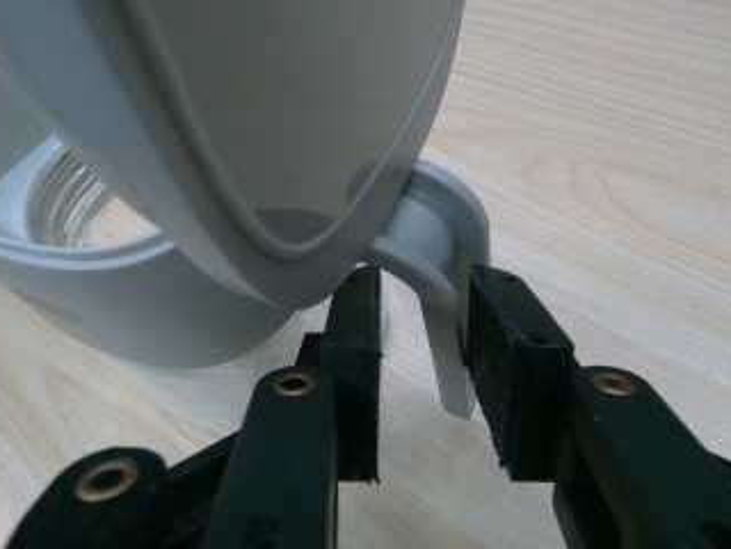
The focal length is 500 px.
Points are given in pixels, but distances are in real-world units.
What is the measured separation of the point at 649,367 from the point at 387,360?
0.282 feet

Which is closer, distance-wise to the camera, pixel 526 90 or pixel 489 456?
pixel 489 456

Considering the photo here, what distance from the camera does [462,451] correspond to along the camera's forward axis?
15.1cm

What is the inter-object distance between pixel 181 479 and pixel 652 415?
0.060 meters

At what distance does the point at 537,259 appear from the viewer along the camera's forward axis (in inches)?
7.35

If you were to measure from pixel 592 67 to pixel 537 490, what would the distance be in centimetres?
21.1

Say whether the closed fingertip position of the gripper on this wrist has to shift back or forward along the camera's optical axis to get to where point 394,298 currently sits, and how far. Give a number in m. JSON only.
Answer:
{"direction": "forward", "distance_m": 0.073}

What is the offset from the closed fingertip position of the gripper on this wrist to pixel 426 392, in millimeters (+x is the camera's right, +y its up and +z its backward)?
(7, -32, -51)

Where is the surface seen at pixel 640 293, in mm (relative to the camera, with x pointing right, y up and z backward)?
(98, -7, -173)

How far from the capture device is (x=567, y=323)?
170 mm

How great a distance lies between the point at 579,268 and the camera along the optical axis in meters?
0.182

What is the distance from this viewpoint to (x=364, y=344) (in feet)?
0.247

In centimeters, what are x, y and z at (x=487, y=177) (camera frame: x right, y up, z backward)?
(5.3, 4.2, -21.4)

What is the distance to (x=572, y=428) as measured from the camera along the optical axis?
6.9cm

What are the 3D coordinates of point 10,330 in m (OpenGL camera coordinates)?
(-0.140, -0.022, -0.199)

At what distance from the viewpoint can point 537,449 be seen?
7.6cm

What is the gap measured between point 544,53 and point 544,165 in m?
0.086

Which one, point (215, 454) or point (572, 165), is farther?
point (572, 165)

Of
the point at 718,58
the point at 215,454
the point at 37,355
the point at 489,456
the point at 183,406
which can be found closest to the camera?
the point at 215,454

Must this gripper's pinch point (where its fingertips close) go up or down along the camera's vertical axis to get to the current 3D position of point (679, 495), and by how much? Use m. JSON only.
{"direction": "down", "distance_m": 0.016}

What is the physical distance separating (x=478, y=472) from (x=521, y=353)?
89 millimetres

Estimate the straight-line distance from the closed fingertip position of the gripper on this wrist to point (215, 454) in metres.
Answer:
0.059

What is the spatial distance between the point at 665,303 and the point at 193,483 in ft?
0.547

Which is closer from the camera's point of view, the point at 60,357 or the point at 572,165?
the point at 60,357

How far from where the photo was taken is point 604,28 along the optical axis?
0.267 meters

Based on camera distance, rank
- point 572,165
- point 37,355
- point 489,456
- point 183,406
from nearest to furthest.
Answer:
point 489,456
point 183,406
point 37,355
point 572,165

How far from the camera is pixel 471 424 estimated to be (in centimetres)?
15.5
